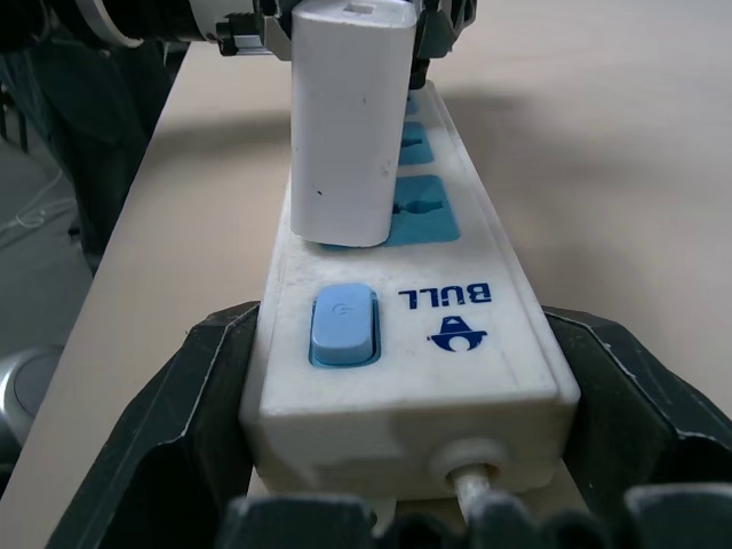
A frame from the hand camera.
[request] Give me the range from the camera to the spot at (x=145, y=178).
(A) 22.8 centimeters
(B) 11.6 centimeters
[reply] A
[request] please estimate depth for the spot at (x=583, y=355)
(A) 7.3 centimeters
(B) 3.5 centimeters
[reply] A
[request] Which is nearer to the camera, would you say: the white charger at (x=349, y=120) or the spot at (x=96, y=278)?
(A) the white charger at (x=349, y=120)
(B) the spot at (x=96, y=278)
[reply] A
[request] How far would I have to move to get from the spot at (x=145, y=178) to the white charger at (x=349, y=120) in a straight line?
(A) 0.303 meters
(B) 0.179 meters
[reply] B
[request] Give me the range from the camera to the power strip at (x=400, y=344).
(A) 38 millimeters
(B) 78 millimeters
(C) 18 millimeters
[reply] B
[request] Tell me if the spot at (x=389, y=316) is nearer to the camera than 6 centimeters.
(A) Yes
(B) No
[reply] B
